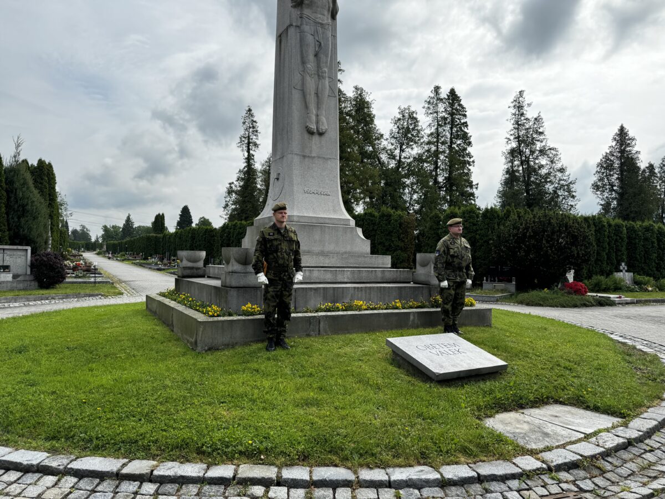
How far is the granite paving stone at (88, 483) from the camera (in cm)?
263.3
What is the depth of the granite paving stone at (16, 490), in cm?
257.4
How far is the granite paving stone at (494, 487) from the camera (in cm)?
273.4
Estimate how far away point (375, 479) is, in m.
2.69
